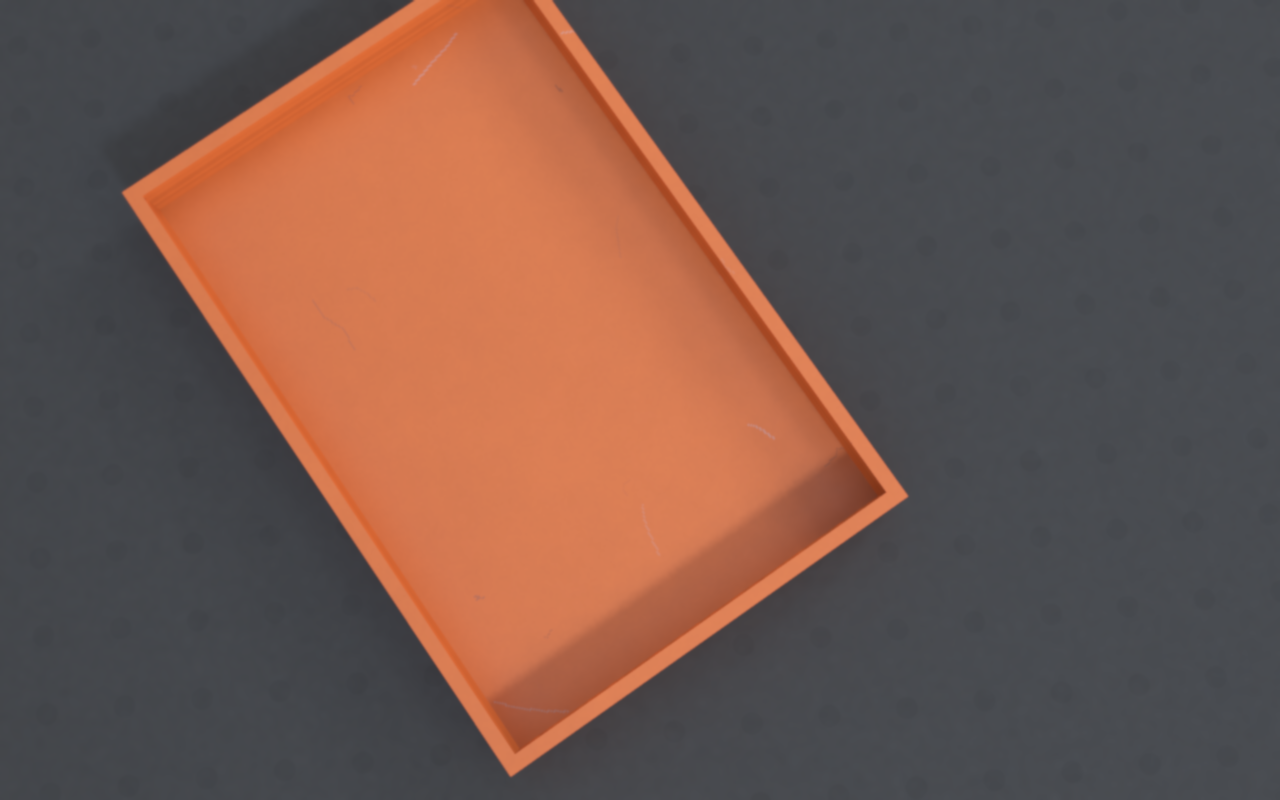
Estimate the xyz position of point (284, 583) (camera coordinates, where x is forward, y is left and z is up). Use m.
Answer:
(0.220, 0.054, -0.028)

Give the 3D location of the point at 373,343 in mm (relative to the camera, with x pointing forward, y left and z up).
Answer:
(222, 41, 9)

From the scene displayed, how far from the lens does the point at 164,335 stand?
0.226m

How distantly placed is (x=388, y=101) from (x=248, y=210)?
27mm

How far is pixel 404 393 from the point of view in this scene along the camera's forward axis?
22.1 cm

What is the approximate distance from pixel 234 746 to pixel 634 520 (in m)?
0.068

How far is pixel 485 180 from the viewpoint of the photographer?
22.6cm

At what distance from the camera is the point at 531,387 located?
8.71 inches

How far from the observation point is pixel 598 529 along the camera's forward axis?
0.218 m

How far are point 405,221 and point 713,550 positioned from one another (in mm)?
69

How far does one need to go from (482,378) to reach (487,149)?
0.036 meters

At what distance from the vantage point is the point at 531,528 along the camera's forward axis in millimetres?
218

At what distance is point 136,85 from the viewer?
23.1cm

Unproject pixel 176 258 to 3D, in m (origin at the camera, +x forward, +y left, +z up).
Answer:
(0.216, 0.069, 0.021)

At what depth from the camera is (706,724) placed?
218mm

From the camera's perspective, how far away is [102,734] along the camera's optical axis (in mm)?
218

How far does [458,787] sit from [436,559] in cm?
3.4

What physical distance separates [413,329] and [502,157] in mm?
30
